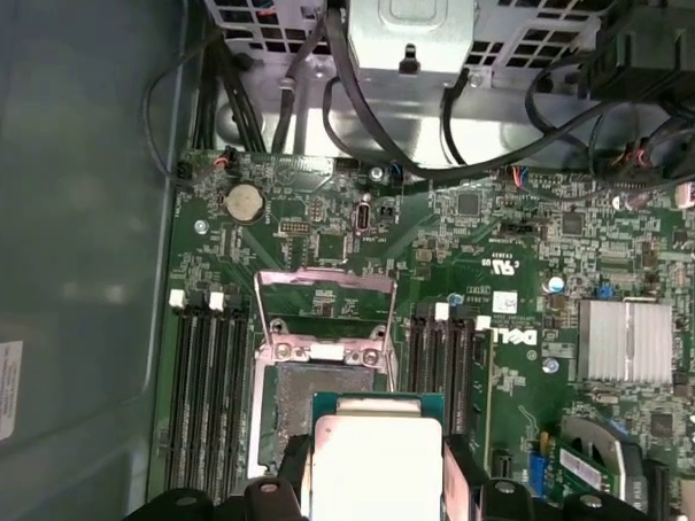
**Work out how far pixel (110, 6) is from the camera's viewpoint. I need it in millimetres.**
~182 millimetres

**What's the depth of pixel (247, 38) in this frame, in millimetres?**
~256 millimetres

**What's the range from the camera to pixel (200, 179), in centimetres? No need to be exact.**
~25 centimetres

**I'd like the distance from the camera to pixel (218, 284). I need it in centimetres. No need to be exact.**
~25 centimetres

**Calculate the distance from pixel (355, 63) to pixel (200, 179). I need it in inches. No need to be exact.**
~4 inches

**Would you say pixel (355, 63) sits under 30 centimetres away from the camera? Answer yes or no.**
yes

